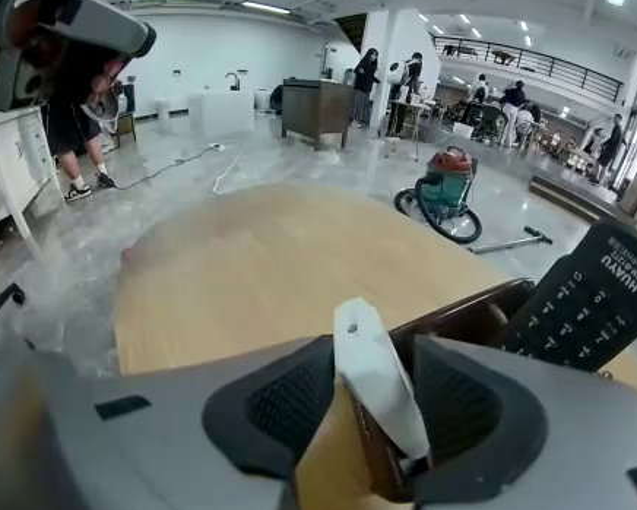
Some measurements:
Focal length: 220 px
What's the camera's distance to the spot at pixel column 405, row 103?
About 1.95 m.
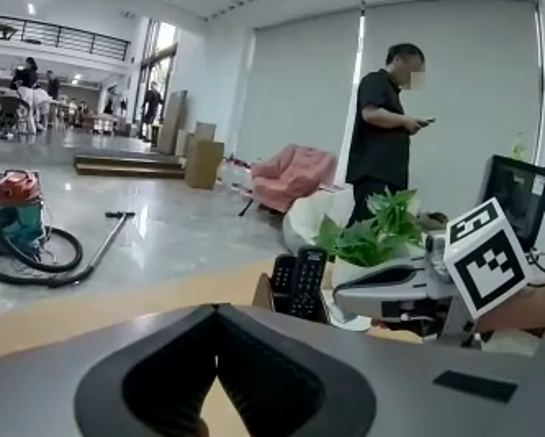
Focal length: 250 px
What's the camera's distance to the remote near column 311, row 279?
About 0.41 m.
